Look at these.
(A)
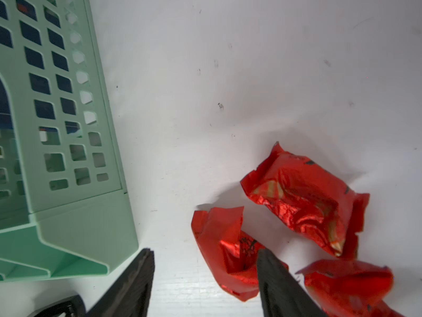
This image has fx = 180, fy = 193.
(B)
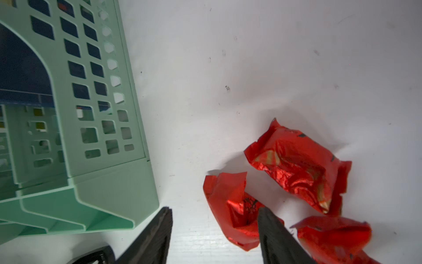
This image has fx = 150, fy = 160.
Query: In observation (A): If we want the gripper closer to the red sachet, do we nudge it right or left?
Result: right
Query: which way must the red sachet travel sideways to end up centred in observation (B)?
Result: left
